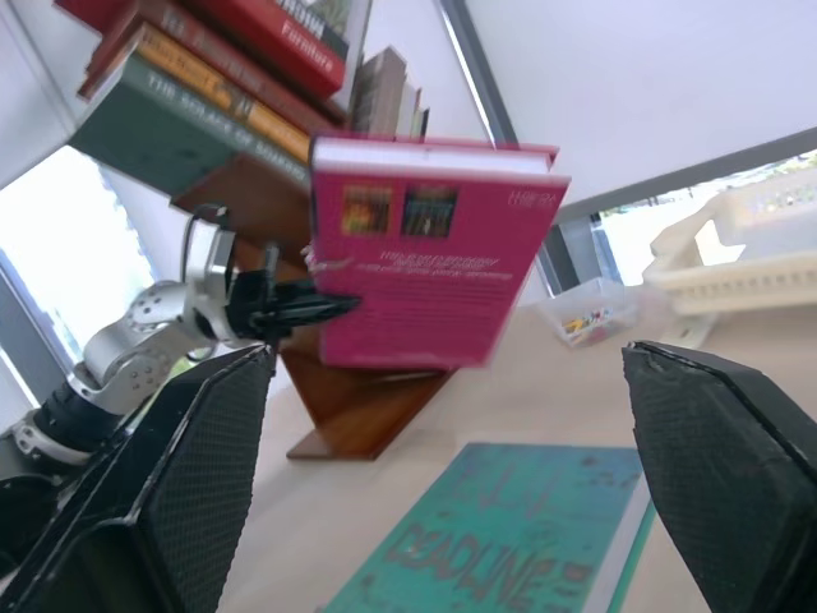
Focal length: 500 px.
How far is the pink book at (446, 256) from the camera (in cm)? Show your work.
Actual size: about 16.8 cm
Edge pixels: (311, 250), (533, 260)
Size in pixels = sqrt((533 - 311)^2 + (260 - 250)^2) = 222 px
Depth = focal length * actual size / size in pixels = 500 * 16.8 / 222 = 37.8 cm
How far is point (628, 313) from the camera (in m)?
0.613
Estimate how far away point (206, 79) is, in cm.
48.3
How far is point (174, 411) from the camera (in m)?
0.070
